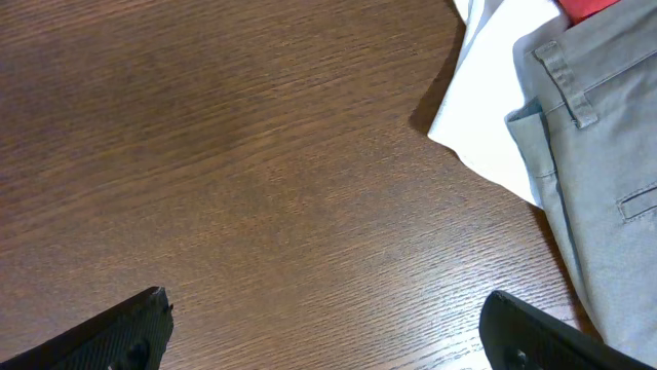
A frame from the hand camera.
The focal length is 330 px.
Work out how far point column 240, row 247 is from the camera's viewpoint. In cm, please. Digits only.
20.0
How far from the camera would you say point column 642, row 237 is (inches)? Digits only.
7.7
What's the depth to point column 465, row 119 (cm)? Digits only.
19.5
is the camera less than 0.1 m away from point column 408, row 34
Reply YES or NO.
NO
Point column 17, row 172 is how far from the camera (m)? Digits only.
0.190
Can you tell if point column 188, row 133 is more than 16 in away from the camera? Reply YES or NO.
NO
